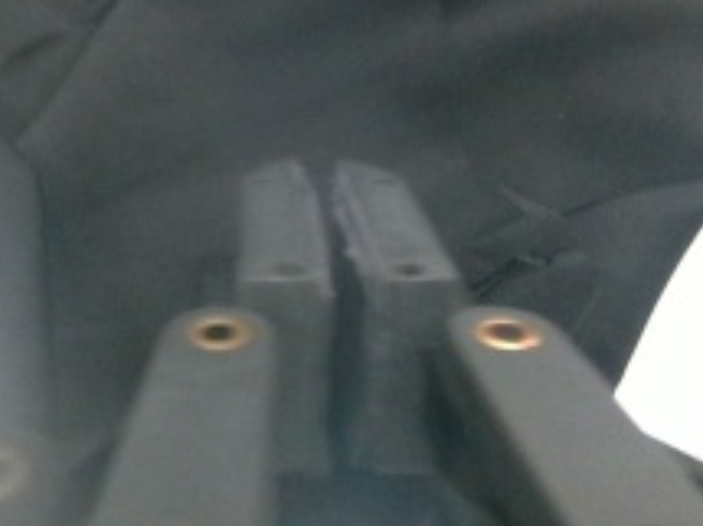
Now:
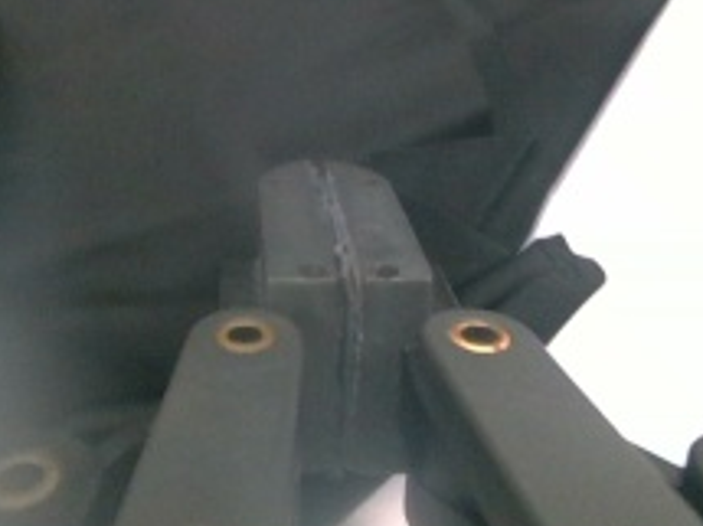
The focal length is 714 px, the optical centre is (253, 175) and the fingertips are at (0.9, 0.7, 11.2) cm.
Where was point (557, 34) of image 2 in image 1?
[614, 222]
